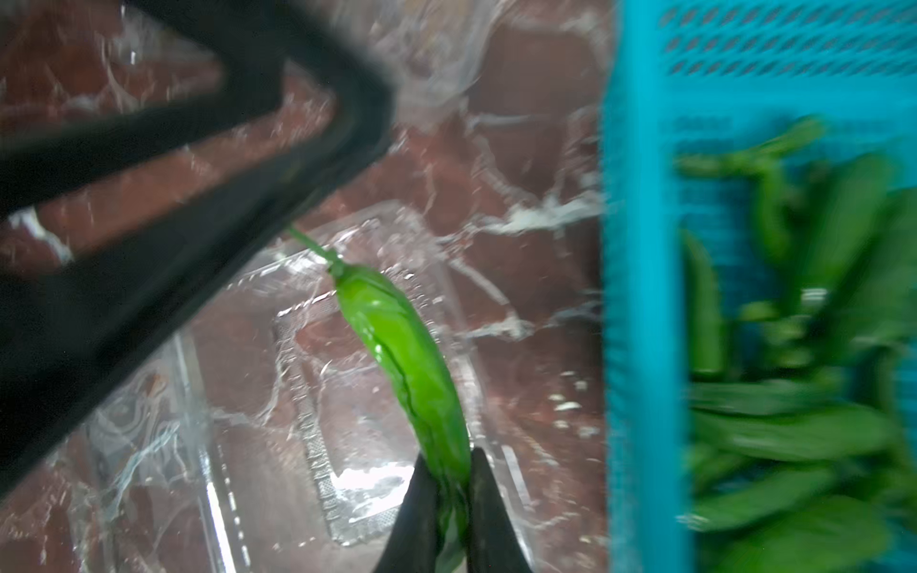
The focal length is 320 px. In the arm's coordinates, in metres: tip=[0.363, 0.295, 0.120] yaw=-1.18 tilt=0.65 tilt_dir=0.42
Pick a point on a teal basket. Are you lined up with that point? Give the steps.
Teal basket: at (724, 68)
Spot straight below the gripper: (452, 466)
Gap right in the picture ≈ 0.173 m
Gap up in the picture ≈ 0.200 m
Picture right, in the arm's axes = (cos(yaw), sin(yaw)) = (cos(-1.18), sin(-1.18)) = (0.381, -0.925)
Picture up, in the arm's axes = (-sin(yaw), cos(yaw)) = (0.925, 0.381)
Move = gap right · picture right + gap up · picture up = 0.173 · (0.381, -0.925) + 0.200 · (0.925, 0.381) = (0.251, -0.084) m
New position = tip + move = (0.363, 0.295) + (0.251, -0.084) = (0.614, 0.211) m
Length of the move = √(0.251² + (-0.084)²) = 0.265 m
Lined up (within 0.02 m)? 0.265 ≥ 0.02, so no
